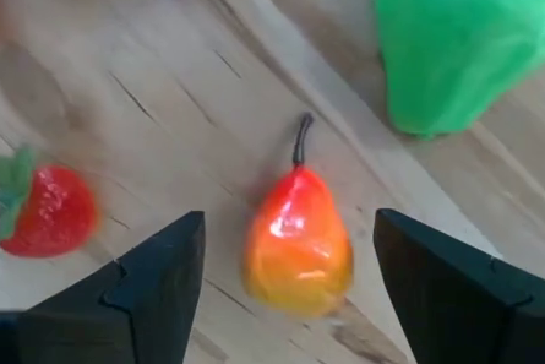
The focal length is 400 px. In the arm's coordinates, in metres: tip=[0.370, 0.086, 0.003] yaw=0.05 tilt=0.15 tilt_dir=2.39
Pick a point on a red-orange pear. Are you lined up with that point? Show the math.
Red-orange pear: pixel (296, 245)
Where the gripper would land: (297, 222)
Error right in the picture: about 0.000 m
Error up in the picture: about 0.000 m
Picture right, in the arm's axes = (cos(yaw), sin(yaw)) = (cos(0.05), sin(0.05)) = (0.999, 0.050)
Picture up, in the arm's axes = (-sin(yaw), cos(yaw)) = (-0.050, 0.999)
Move = error right * picture right + error up * picture up = 0.000 * (0.999, 0.050) + 0.000 * (-0.050, 0.999) = (0.000, 0.000) m
Target = tip + move = (0.370, 0.086) + (0.000, 0.000) = (0.370, 0.086) m
Length of the move = sqrt(0.000^2 + 0.000^2) = 0.000 m
Lined up (within 0.02 m)? 0.000 < 0.02, so yes
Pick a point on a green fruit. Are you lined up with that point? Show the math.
Green fruit: pixel (484, 20)
Where the gripper would land: (297, 222)
Error right in the picture: about 0.039 m
Error up in the picture: about 0.052 m
Picture right, in the arm's axes = (cos(yaw), sin(yaw)) = (cos(0.05), sin(0.05)) = (0.999, 0.050)
Picture up, in the arm's axes = (-sin(yaw), cos(yaw)) = (-0.050, 0.999)
Move = error right * picture right + error up * picture up = 0.039 * (0.999, 0.050) + 0.052 * (-0.050, 0.999) = (0.036, 0.054) m
Target = tip + move = (0.370, 0.086) + (0.036, 0.054) = (0.406, 0.140) m
Length of the move = sqrt(0.036^2 + 0.054^2) = 0.065 m
Lined up (within 0.02 m)? 0.065 >= 0.02, so no
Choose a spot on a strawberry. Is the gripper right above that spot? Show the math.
Strawberry: pixel (44, 211)
Where the gripper would land: (297, 222)
Error right in the picture: about -0.067 m
Error up in the picture: about 0.005 m
Picture right, in the arm's axes = (cos(yaw), sin(yaw)) = (cos(0.05), sin(0.05)) = (0.999, 0.050)
Picture up, in the arm's axes = (-sin(yaw), cos(yaw)) = (-0.050, 0.999)
Move = error right * picture right + error up * picture up = -0.067 * (0.999, 0.050) + 0.005 * (-0.050, 0.999) = (-0.067, 0.002) m
Target = tip + move = (0.370, 0.086) + (-0.067, 0.002) = (0.303, 0.088) m
Length of the move = sqrt((-0.067)^2 + 0.002^2) = 0.067 m
Lined up (within 0.02 m)? 0.067 >= 0.02, so no
